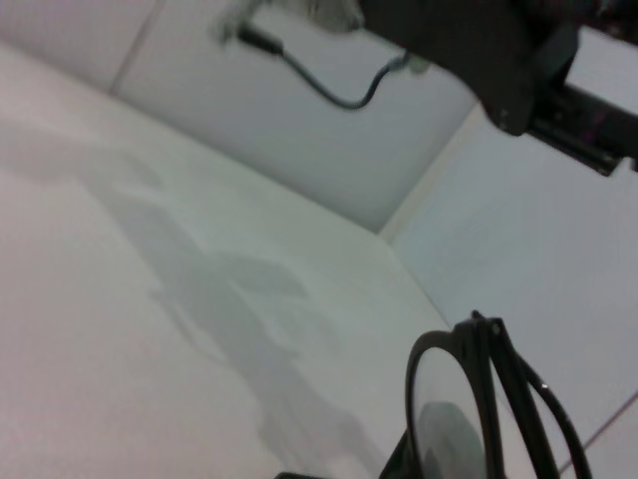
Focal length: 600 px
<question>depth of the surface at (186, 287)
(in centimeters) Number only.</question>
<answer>39.6</answer>
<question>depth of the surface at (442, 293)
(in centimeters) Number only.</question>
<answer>65.0</answer>
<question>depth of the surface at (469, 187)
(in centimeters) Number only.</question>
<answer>68.5</answer>
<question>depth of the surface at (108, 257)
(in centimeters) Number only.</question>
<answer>37.1</answer>
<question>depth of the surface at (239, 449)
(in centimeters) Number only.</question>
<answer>29.8</answer>
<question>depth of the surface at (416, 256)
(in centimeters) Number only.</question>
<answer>71.0</answer>
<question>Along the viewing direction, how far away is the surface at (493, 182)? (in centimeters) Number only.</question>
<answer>65.6</answer>
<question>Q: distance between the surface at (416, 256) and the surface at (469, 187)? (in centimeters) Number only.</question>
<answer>10.1</answer>
